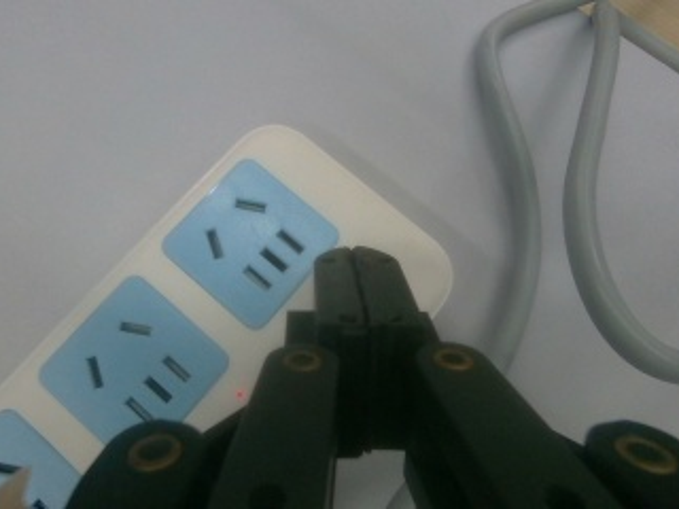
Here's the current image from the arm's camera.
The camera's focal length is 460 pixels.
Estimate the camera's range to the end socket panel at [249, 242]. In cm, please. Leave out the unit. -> 12.0
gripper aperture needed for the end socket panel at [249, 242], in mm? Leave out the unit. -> 34
